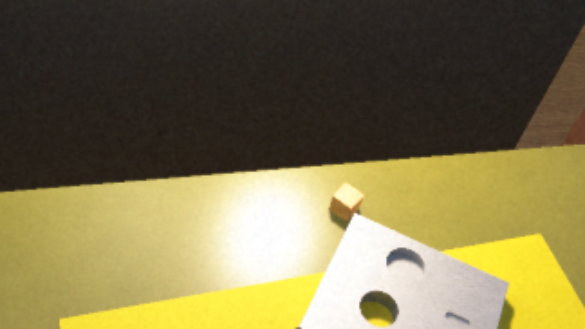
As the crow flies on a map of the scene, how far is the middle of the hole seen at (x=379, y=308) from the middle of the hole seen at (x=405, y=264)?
7 cm
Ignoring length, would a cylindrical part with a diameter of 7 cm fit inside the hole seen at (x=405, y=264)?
no
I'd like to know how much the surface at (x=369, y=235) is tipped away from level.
0°
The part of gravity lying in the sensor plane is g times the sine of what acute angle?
41°
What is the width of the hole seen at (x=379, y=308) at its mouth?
5 cm
